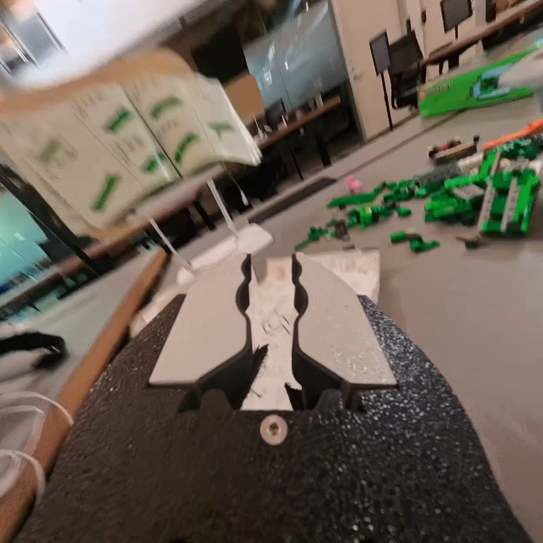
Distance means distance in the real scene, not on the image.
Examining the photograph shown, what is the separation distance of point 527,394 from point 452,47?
2821 mm

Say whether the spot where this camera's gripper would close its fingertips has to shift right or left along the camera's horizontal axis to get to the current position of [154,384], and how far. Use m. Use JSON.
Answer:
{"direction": "left", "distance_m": 0.032}

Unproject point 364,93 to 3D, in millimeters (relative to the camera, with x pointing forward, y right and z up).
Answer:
(3617, 1475, 2831)

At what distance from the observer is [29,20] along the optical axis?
254.0 cm

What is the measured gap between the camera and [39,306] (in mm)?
2505

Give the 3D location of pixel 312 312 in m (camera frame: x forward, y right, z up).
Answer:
(0.086, 0.015, -0.015)

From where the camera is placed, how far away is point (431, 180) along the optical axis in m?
0.345

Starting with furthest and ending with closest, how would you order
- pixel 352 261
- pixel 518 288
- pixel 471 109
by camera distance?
1. pixel 471 109
2. pixel 352 261
3. pixel 518 288

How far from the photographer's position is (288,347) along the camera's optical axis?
20.0cm

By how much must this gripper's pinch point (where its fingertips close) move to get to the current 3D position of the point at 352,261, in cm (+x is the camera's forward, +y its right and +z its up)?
(11.7, 9.2, 0.2)

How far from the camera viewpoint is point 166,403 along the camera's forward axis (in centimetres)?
5.8

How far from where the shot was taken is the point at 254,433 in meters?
0.049

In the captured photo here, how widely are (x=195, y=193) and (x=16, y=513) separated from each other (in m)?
1.742

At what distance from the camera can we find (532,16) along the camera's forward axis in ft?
5.489

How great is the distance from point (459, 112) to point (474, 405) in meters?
0.719

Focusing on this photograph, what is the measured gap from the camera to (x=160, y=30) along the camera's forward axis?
2862 millimetres

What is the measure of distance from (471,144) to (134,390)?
1.661 feet

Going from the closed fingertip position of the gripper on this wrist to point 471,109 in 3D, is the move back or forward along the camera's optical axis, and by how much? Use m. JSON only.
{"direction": "forward", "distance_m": 0.399}

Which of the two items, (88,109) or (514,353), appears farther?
(88,109)

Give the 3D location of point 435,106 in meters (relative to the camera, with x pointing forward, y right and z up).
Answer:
(0.612, 0.442, 0.444)

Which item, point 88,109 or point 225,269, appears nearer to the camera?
point 225,269

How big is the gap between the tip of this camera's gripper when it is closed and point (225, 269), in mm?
42

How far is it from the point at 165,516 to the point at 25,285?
9.036ft

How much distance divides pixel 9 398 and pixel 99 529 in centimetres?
45.6

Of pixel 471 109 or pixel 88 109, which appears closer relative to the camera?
pixel 88 109

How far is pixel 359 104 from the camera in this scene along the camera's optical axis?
3652 millimetres

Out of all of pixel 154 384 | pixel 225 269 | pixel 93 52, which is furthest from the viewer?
pixel 93 52
